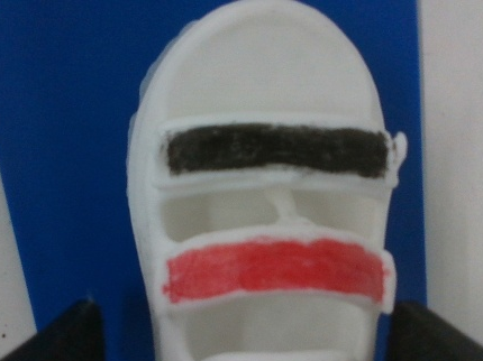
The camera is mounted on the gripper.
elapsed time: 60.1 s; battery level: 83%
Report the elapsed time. 60.1 s
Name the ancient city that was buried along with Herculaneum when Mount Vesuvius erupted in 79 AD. Pompeii
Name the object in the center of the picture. It is a white sandal with two colored straps.
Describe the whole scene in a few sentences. A white sandal-shaped object with one black strap and one red strap lies on a dark blue surface. Pale surfaces show on the left and right sides of the blue area. Blurry dark shapes, probably the gripper's fingers, appear in the two bottom corners.
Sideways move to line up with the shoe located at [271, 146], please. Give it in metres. Right: 0.003 m
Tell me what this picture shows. The picture shows a close view of a white sandal with a black strap and a red strap on a blue surface.
